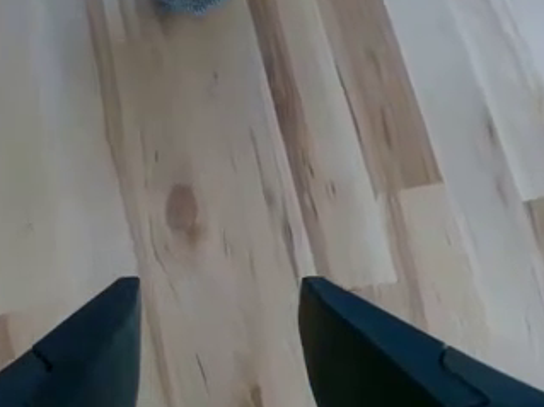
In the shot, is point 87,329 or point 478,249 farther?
point 478,249

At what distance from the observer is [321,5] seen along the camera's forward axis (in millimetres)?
357

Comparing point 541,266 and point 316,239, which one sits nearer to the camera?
point 316,239

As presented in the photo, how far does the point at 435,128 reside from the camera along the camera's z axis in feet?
1.153

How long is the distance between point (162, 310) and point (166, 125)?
0.343ft

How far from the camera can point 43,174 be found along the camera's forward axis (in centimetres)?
28.7

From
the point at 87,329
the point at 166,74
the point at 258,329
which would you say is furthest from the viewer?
the point at 166,74

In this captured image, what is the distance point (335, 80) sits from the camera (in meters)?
0.345

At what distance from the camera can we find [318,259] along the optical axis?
1.025 ft

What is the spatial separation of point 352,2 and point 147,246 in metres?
0.202

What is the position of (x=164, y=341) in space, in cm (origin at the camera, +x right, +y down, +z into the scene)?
(-5.6, 7.1, 28.1)

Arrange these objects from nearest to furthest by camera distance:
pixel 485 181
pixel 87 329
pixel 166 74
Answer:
pixel 87 329
pixel 166 74
pixel 485 181

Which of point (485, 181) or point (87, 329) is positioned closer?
point (87, 329)

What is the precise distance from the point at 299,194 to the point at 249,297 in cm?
6.5

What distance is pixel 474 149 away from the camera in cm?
35.4

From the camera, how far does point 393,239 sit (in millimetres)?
326

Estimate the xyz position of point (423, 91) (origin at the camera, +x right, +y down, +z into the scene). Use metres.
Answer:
(0.090, -0.068, 0.357)

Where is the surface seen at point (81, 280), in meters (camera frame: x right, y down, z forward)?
(-0.100, 0.040, 0.278)

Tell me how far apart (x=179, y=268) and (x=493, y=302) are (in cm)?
17.5

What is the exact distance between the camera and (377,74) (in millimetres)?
353

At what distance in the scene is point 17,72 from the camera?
29.9cm

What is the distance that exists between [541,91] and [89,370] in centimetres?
37.4
